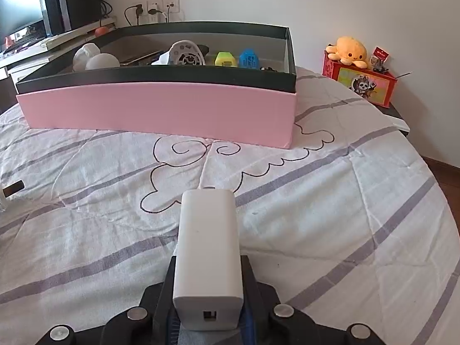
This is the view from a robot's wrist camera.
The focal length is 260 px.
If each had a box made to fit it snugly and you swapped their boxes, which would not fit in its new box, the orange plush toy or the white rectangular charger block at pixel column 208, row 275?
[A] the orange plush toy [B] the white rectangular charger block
[A]

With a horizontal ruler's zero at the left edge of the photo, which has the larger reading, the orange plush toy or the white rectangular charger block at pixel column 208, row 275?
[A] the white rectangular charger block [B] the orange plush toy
[B]

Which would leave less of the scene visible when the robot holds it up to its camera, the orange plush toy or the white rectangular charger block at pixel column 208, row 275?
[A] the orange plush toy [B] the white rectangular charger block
[A]

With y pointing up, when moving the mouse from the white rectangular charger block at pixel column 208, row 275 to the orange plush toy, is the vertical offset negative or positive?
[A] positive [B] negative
[A]

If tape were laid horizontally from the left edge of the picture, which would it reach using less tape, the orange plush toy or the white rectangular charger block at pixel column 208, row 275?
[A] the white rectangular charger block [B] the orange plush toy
[A]

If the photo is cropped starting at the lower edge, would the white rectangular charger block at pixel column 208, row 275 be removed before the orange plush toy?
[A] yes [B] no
[A]

